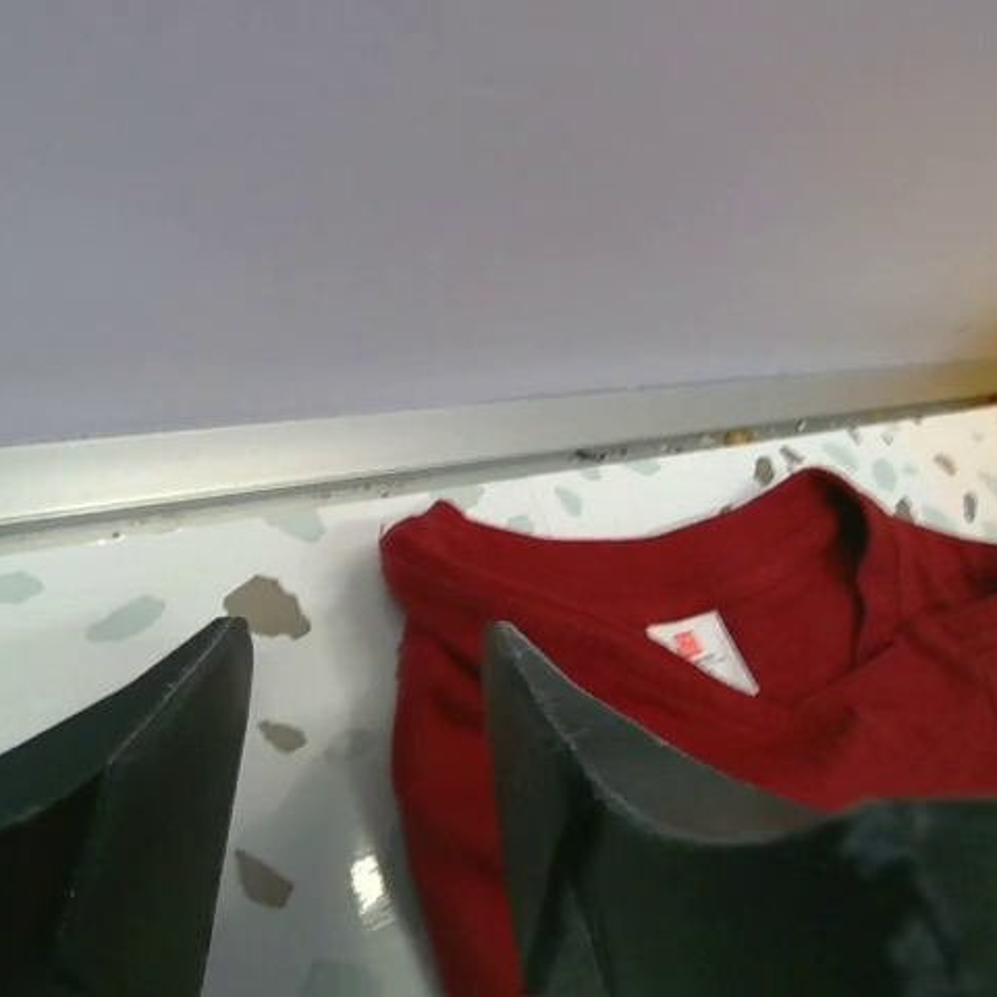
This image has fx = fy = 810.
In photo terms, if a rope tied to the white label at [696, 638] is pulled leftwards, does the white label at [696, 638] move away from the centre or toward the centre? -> Toward the centre.
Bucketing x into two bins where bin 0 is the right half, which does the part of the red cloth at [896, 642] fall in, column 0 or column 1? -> Column 0.
